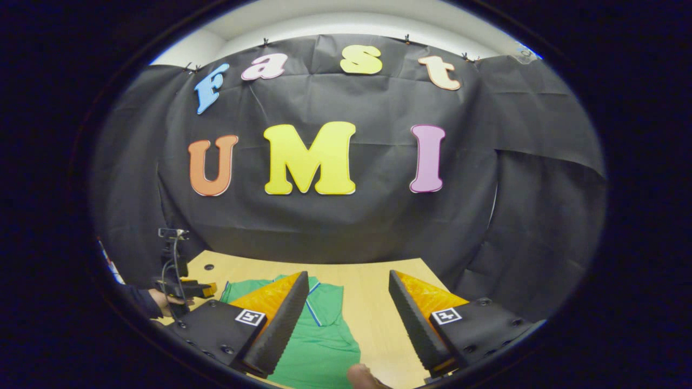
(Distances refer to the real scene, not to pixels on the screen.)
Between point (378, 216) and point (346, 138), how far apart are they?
1.213 ft

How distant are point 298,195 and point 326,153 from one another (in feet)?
0.69

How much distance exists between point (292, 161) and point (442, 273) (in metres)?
0.96

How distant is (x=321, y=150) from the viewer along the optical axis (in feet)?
2.06

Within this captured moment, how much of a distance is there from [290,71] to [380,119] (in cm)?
51.7

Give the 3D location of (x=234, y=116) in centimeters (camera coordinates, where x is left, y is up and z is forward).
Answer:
(50.3, 42.2, 57.6)

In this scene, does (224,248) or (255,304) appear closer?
(255,304)

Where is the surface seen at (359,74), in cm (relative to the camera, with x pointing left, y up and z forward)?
(-5.8, 64.0, 59.6)

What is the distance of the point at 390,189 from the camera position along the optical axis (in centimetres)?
65.9

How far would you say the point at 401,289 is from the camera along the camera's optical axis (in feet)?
0.35

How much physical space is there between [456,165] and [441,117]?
0.819ft

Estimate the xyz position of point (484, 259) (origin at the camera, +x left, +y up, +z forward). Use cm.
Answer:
(-74.3, -36.6, 66.2)

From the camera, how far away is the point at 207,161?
58.4 centimetres

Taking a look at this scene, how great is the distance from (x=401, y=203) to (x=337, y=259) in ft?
1.29

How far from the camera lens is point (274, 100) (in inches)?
23.15

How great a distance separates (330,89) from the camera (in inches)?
23.53

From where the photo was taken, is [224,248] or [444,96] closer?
[444,96]

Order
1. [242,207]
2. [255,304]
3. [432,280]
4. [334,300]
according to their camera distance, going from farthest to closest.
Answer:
[242,207]
[432,280]
[334,300]
[255,304]

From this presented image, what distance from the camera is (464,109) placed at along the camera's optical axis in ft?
1.93

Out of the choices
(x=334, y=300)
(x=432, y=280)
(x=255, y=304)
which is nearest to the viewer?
(x=255, y=304)

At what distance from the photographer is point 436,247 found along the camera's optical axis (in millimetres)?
726

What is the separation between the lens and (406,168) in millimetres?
645

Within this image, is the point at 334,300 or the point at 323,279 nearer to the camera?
the point at 334,300
